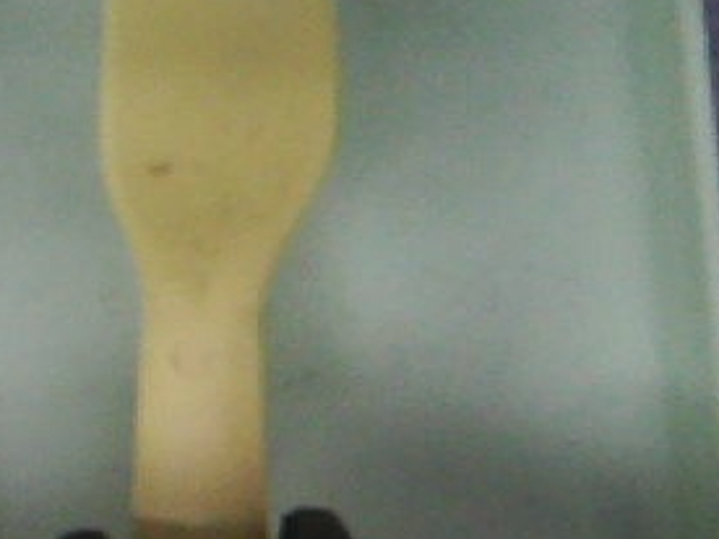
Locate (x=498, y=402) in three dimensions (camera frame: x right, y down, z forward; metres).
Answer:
(0.017, 0.017, 0.166)

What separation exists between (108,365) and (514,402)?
52 millimetres

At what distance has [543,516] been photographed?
0.17 m

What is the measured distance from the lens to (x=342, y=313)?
0.16 metres

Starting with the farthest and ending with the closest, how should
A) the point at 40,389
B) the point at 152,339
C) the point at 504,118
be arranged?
the point at 504,118 > the point at 40,389 > the point at 152,339

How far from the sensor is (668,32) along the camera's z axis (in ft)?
0.56

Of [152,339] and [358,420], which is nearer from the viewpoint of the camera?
[152,339]

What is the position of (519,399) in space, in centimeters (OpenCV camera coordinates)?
(2.0, 1.6, 16.7)

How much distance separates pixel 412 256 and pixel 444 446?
0.02 meters

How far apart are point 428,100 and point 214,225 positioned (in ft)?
0.17

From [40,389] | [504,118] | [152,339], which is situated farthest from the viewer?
[504,118]

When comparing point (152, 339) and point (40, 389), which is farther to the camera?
point (40, 389)

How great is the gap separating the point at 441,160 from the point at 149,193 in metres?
0.05

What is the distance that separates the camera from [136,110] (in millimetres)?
128

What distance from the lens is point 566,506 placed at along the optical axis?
166 millimetres

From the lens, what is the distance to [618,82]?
0.17 metres

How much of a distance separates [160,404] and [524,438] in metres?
0.06

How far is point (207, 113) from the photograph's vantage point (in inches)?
5.07

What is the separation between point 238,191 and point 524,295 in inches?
2.17

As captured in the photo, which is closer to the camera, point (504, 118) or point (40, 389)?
point (40, 389)

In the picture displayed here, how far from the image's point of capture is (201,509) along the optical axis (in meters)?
0.11

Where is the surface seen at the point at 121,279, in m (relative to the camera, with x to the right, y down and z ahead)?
(-0.029, 0.001, 0.155)

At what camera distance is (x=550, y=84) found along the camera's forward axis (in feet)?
0.57
